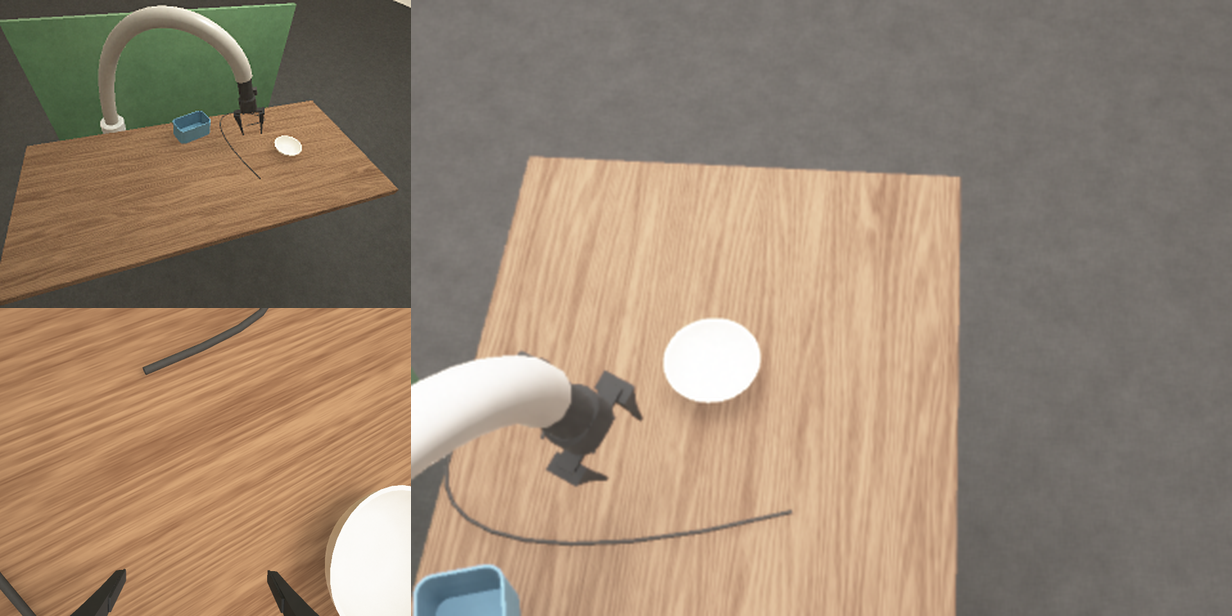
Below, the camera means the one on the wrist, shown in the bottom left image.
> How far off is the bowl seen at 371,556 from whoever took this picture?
The bowl seen at 371,556 sits about 21.4 cm away.
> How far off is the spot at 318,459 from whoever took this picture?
The spot at 318,459 sits about 20.1 cm away.
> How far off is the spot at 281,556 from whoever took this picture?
The spot at 281,556 sits about 19.6 cm away.
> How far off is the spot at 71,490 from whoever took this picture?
The spot at 71,490 sits about 15.6 cm away.
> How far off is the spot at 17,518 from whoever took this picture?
The spot at 17,518 sits about 14.9 cm away.
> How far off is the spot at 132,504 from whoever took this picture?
The spot at 132,504 sits about 16.5 cm away.
